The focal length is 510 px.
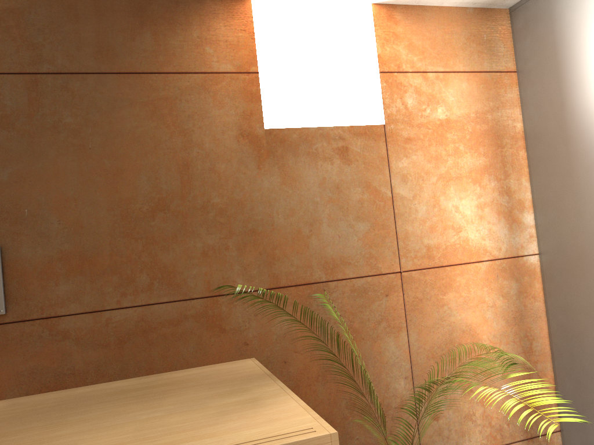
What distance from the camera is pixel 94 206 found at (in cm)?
208

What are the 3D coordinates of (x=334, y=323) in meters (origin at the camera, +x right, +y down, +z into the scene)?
(0.17, 0.46, 2.34)

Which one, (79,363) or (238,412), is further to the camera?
(79,363)

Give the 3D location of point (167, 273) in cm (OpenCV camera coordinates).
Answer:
(-54, 21, 215)

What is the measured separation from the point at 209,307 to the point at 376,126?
115cm

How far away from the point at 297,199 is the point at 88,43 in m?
1.09

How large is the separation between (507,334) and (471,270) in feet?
1.26

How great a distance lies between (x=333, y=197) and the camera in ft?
7.82

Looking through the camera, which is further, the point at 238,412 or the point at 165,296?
the point at 165,296

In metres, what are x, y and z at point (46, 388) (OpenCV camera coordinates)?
(-0.97, 0.64, 1.99)

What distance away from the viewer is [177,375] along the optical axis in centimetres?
204

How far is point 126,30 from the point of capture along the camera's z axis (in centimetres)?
217

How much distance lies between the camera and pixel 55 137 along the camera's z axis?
6.75 ft

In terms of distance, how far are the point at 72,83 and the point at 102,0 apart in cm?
38

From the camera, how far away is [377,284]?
2417mm

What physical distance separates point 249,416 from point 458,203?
5.24 feet

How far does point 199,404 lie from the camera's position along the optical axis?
5.32ft

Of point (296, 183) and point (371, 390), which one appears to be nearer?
point (371, 390)

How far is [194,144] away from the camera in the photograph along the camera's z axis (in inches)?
87.2

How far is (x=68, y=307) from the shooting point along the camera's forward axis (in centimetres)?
203

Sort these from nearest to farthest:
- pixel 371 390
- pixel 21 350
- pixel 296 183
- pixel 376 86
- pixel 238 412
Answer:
pixel 238 412, pixel 21 350, pixel 371 390, pixel 296 183, pixel 376 86

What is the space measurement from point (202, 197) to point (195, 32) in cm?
73

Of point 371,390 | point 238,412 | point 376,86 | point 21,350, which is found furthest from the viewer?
point 376,86
